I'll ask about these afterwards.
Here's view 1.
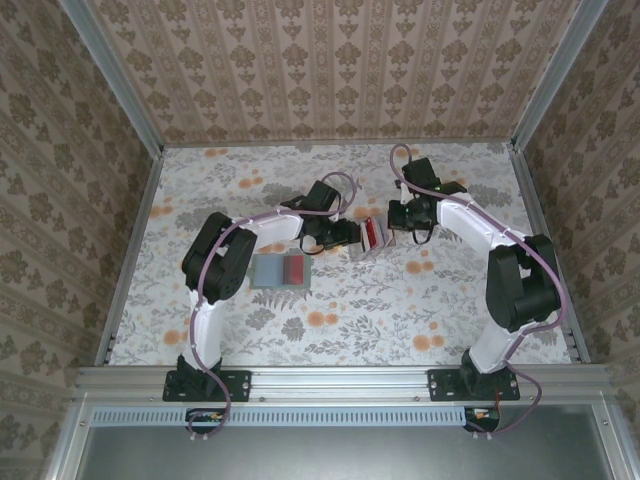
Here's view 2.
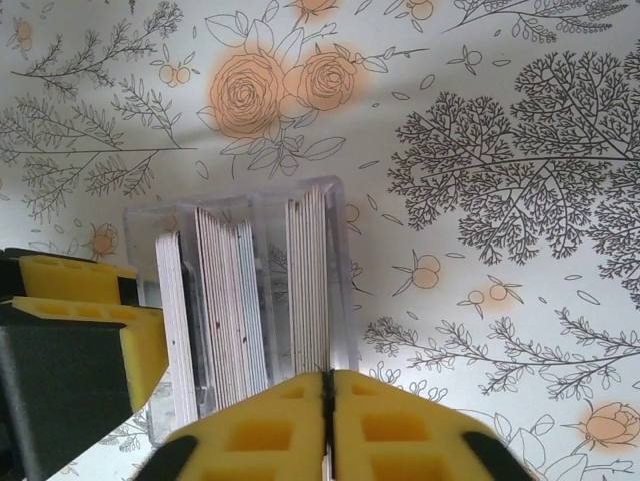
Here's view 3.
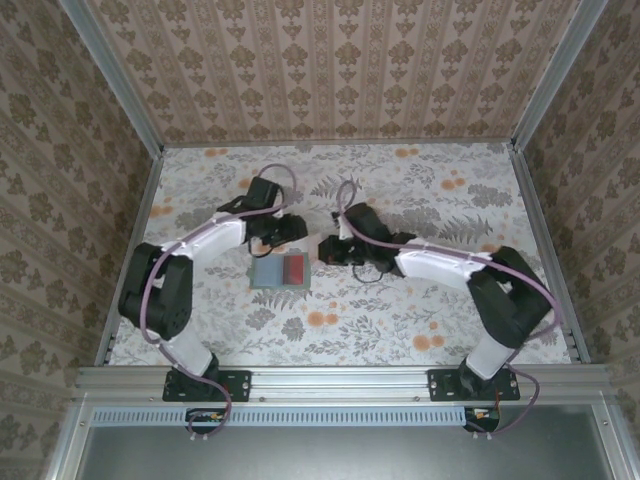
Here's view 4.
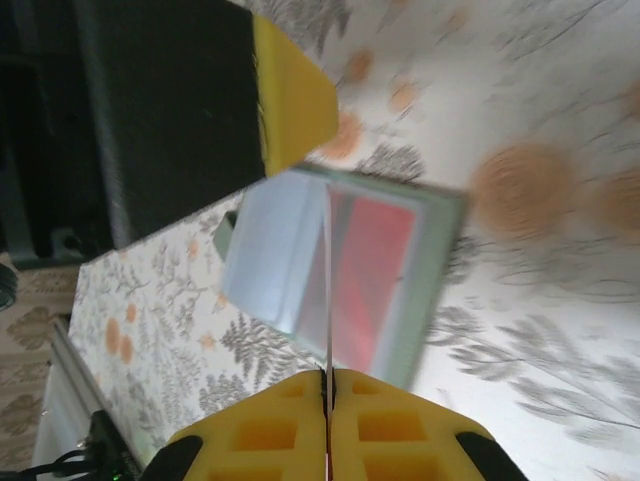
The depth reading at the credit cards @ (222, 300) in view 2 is 13.3 cm.
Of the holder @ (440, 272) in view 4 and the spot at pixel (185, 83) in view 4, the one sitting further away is the holder @ (440, 272) in view 4.
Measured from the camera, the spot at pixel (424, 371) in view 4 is 18.1 cm away.
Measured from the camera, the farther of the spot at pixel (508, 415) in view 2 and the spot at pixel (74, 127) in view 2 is the spot at pixel (74, 127) in view 2.
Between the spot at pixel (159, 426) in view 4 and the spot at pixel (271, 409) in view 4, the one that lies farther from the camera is the spot at pixel (159, 426) in view 4.
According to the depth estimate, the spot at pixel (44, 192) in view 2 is 23.4 cm from the camera.
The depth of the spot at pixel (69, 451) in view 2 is 13.3 cm.
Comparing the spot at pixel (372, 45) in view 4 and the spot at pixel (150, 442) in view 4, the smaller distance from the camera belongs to the spot at pixel (372, 45) in view 4.
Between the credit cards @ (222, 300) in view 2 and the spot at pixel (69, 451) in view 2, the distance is 7.5 cm.
